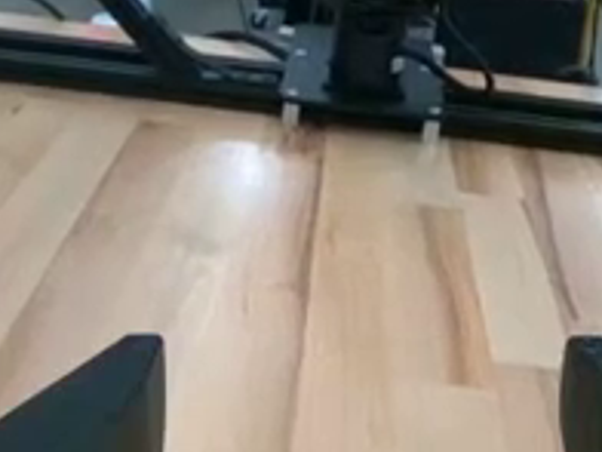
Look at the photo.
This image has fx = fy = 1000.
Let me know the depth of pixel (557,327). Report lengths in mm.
530 millimeters from the camera.
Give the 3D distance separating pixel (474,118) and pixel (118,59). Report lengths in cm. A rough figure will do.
29 centimeters or so.
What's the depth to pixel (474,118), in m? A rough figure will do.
Its depth is about 0.77 meters.
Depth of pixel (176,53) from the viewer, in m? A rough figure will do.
Pixel (176,53) sits about 0.77 meters away.
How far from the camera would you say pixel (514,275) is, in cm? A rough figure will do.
It's 58 centimeters away.
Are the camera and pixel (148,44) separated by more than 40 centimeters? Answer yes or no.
yes
